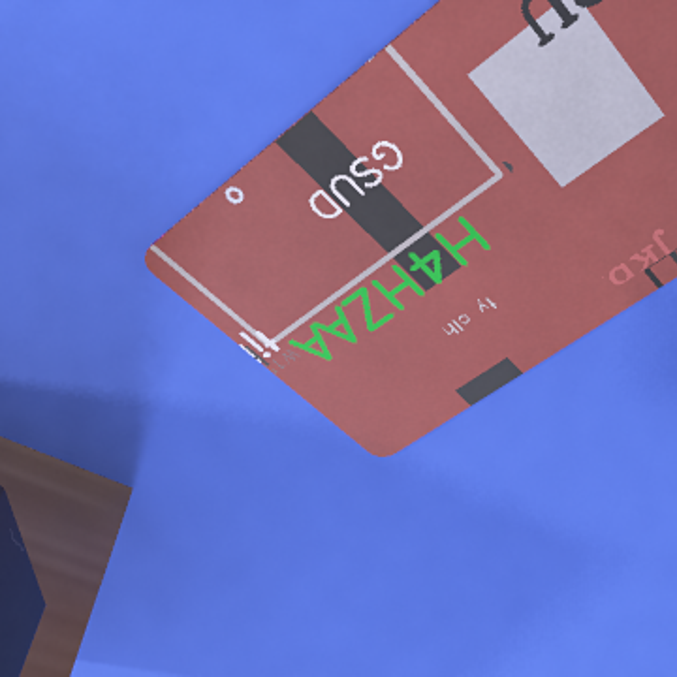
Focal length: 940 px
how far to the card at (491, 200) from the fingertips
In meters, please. approximately 0.054 meters
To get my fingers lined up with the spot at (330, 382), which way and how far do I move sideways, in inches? left by 0.6 inches
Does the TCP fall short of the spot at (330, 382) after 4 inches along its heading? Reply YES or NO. NO
